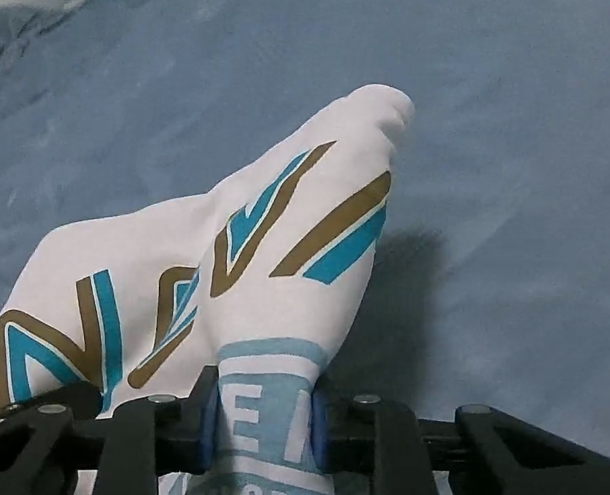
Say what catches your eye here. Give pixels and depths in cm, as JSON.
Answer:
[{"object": "blue bedspread", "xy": [569, 145], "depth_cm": 36.8}]

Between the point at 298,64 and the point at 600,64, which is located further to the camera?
the point at 298,64

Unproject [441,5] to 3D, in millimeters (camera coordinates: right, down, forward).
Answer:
(192, -334, 626)

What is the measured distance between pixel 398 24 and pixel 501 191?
1.180 ft

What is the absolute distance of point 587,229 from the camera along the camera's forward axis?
30.2 centimetres

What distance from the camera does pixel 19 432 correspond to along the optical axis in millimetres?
78

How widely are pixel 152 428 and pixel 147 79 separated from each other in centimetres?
73.7

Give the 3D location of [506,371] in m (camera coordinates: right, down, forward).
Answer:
(0.106, 0.063, 0.244)

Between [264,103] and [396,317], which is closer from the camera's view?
[396,317]

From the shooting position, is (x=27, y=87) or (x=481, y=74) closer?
(x=481, y=74)

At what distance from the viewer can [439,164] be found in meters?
0.402

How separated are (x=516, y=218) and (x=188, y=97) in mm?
456

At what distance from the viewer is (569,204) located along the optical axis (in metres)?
0.324

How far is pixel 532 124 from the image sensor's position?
1.320 ft

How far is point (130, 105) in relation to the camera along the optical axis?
67.2 cm

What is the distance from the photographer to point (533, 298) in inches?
10.71

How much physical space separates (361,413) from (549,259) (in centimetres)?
24.0

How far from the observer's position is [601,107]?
38.5cm
